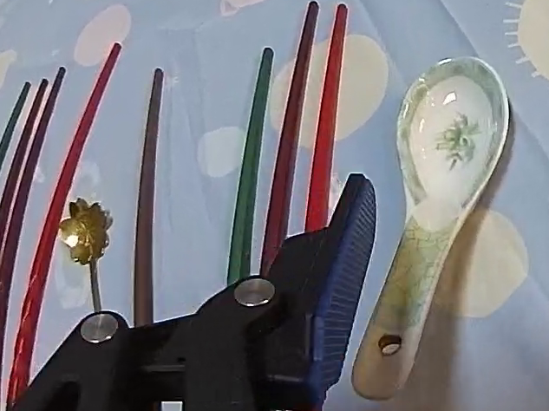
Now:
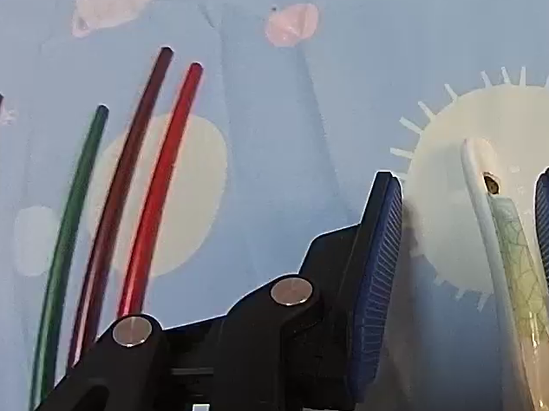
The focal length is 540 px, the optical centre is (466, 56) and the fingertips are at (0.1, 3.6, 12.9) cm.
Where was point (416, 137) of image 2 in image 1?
[518, 10]
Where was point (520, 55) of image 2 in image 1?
out of view
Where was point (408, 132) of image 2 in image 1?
[512, 8]
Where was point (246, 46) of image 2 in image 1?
out of view
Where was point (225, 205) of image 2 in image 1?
[391, 80]
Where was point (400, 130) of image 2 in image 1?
[507, 8]
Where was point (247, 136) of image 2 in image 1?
[396, 38]
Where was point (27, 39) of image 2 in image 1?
[177, 28]
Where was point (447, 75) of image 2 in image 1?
out of view
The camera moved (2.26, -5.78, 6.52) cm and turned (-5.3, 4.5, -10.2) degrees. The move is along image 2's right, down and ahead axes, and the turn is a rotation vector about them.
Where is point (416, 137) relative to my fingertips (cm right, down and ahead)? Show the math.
In image 1: (518, 10)
Lens distortion: small
With the camera's turn undone = (518, 10) rotated by (5.3, -4.5, 10.2) degrees = (488, -34)
Shift in y = -34 - 137 = -171 px
Pixels from centre = -34 - 56 = -90 px
Depth = (focal length · move down - pixels from centre · move ahead) / shift = (540 · (-5.78) - (-90) · 6.52) / (-171) = (-3121.2 - (-586.8)) / (-171) = -2534.4 / (-171) = 14.8 cm
Right of the camera = (x - centre x) · depth / focal length = (416 - 466) · 14.8 / 540 = -1.4 cm
Down from the camera = (y - centre y) · depth / focal length = (137 - 56) · 14.8 / 540 = 2.2 cm
Offset = (right, down, depth) - fingertips = (-1.4, 2.2, 14.8) - (0.1, 3.6, 12.9) = (-1.5, -1.4, 1.9) cm
Between the fingers? no
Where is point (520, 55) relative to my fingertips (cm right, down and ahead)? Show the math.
In image 1: out of view, so can't triangulate
Depth ≈ 16.5 cm
Right of the camera = (x - centre x) · depth / focal length = (520 - 466) · 16.5 / 540 = 1.6 cm
Down from the camera = (y - centre y) · depth / focal length = (55 - 56) · 16.5 / 540 = 0.0 cm
Offset = (right, down, depth) - fingertips = (1.6, 0.0, 16.5) - (0.1, 3.6, 12.9) = (1.5, -3.6, 3.6) cm
Between the fingers? no
